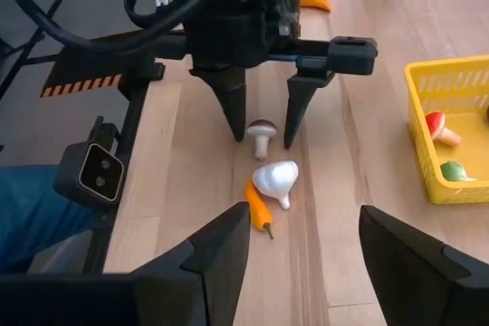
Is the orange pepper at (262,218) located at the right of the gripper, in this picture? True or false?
false

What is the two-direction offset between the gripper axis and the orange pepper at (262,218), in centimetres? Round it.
3 centimetres left and 7 centimetres down

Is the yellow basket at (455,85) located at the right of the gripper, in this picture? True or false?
true

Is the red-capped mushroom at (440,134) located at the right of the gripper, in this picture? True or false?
true

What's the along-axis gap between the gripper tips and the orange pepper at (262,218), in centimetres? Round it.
approximately 11 centimetres

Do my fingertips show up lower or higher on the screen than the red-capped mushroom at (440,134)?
lower

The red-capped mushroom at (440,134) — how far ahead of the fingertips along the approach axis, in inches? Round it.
approximately 6 inches

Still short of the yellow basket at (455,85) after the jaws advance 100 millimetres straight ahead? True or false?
true

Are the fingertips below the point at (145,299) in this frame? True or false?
false

